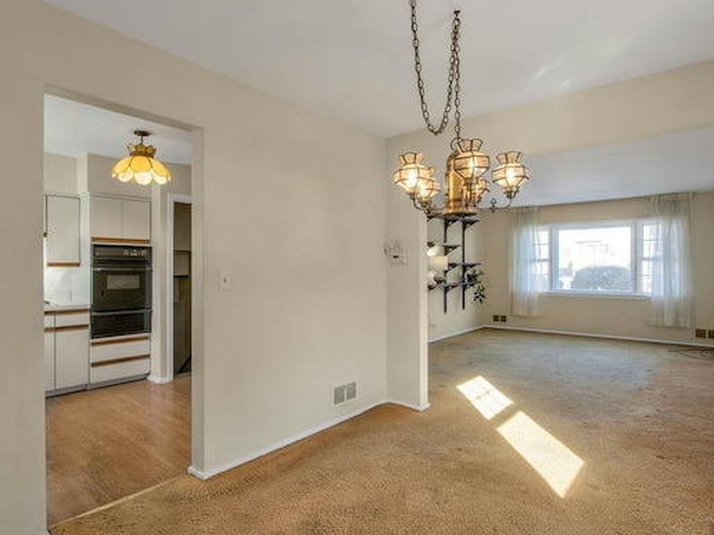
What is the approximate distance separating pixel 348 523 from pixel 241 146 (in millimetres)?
2299

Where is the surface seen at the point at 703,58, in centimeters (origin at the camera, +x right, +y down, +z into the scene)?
(203, -122, 245)

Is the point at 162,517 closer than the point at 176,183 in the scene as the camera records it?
Yes

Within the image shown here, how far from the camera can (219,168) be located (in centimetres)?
261

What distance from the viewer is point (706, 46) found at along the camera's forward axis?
7.57ft

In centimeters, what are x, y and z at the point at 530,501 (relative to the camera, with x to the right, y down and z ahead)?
(95, 128, 231)

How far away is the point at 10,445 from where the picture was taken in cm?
184

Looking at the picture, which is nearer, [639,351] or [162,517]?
[162,517]

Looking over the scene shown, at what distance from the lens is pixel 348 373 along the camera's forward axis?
3578 millimetres

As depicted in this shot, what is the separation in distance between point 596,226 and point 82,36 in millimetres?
7848

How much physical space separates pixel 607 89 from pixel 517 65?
739 mm

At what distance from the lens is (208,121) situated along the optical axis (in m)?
2.57

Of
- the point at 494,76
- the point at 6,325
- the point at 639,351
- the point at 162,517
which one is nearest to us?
the point at 6,325

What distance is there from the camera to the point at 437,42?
88.8 inches

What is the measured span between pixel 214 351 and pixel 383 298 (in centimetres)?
176

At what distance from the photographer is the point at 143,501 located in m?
2.32

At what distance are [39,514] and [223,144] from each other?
2.14 metres

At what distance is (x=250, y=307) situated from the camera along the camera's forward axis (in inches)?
110

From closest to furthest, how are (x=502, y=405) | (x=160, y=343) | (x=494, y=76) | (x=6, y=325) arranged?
(x=6, y=325) < (x=494, y=76) < (x=502, y=405) < (x=160, y=343)

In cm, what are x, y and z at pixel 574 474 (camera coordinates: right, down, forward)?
(135, 128, 260)

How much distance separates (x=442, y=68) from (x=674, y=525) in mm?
2764

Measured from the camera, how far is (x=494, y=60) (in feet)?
8.05
